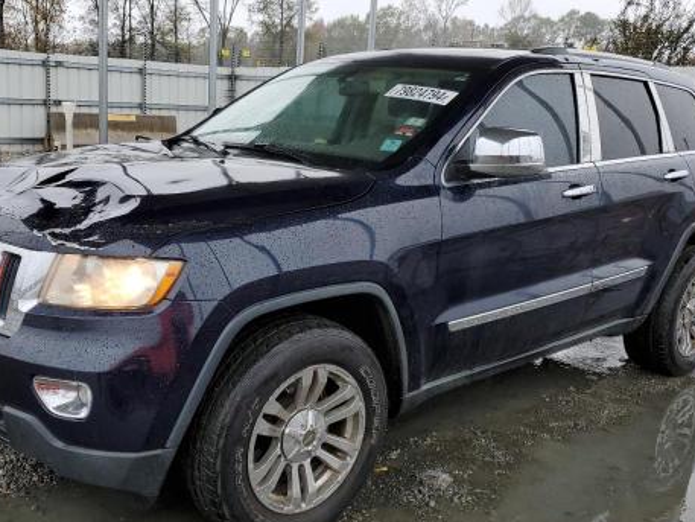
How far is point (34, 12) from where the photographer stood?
30.9 meters

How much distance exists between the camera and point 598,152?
393cm

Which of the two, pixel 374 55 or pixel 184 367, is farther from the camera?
pixel 374 55

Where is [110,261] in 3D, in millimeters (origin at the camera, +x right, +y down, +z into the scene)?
(-728, 0, 2289)

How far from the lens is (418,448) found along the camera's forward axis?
3666 mm

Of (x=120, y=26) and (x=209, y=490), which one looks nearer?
(x=209, y=490)

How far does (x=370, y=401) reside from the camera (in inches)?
113

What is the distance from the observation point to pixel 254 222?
8.21ft

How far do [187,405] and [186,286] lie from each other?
385 millimetres

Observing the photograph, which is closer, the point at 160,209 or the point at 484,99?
the point at 160,209

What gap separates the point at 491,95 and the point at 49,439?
227cm

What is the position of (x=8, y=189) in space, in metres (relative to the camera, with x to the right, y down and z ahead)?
(-1.27, -0.27, 2.79)

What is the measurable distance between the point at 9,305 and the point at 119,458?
60 cm

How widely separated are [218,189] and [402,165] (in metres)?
0.80

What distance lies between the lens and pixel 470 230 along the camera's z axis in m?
3.14

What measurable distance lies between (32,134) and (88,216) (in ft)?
62.0

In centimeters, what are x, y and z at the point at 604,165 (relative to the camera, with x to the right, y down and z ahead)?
(129, -48, 393)

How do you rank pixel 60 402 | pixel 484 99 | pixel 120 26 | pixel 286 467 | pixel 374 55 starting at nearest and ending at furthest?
pixel 60 402, pixel 286 467, pixel 484 99, pixel 374 55, pixel 120 26

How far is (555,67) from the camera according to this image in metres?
3.78

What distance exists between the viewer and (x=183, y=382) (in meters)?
2.34

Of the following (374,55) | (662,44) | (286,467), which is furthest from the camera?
(662,44)

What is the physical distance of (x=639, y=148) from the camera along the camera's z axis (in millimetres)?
4262

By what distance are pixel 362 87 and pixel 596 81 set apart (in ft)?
4.18
